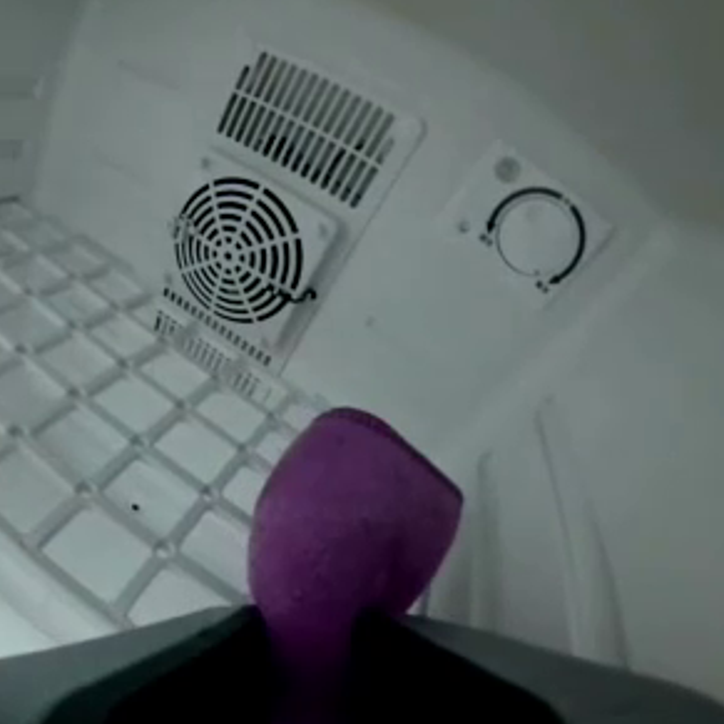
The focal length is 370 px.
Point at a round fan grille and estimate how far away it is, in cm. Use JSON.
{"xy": [245, 250], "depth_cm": 18.5}
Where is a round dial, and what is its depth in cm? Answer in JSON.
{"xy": [536, 240], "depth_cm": 14.5}
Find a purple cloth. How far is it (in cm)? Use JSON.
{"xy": [329, 618], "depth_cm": 9.6}
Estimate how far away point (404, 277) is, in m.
0.177
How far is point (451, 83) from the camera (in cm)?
12.4
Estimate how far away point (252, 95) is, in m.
0.154
